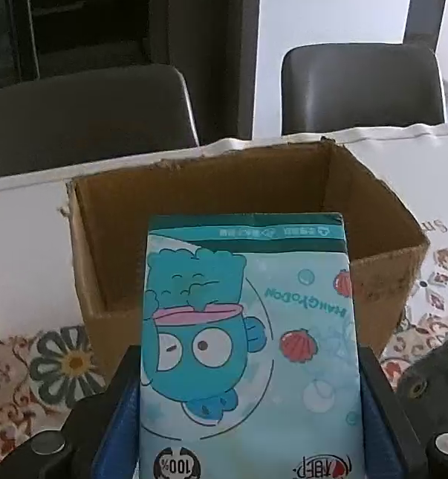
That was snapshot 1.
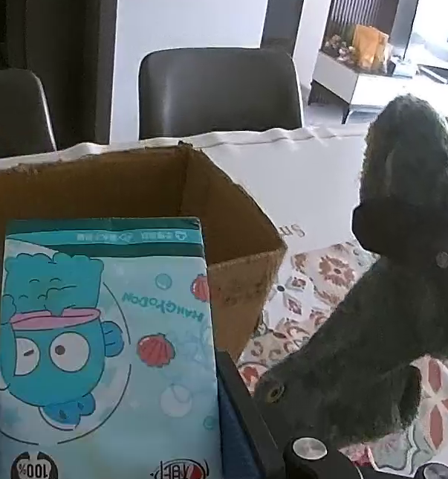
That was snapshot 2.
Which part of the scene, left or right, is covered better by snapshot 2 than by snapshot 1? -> right
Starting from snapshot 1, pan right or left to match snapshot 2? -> right
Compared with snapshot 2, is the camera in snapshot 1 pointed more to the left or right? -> left
